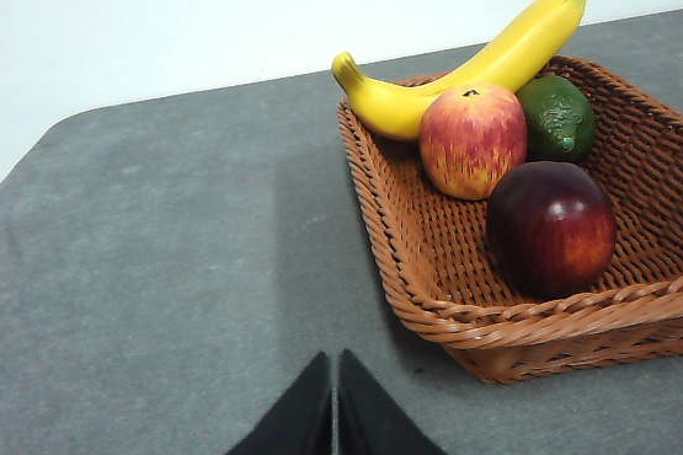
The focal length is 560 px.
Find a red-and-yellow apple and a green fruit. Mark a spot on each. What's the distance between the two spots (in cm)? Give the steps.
Red-and-yellow apple: at (471, 128), depth ≈ 34.3 cm
Green fruit: at (560, 116), depth ≈ 36.7 cm
Offset in the image plane ≈ 6.5 cm
Depth offset = 36.7 - 34.3 = 2.4 cm
Distance = √(offset in the image plane² + depth offset²) = √(6.5² + 2.4²) = 6.9 cm
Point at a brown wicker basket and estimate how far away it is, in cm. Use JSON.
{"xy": [652, 306], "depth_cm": 20.4}
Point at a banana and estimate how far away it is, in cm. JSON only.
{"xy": [390, 108], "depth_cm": 39.3}
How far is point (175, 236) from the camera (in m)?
0.41
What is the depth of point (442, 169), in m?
0.36
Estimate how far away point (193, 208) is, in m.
0.45
